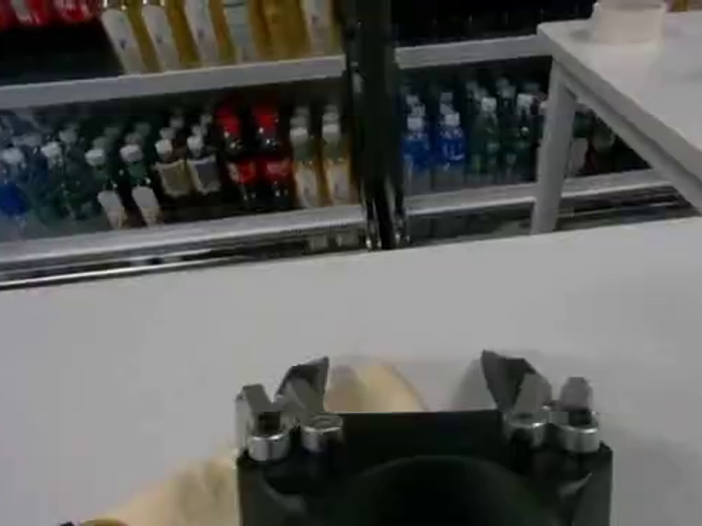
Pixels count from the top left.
- the point at <7, 247> depth estimate: 113 centimeters
- the point at <319, 95> depth value: 117 centimeters
- more distant of the point at <212, 315> / the point at <27, 133>: The point at <27, 133>
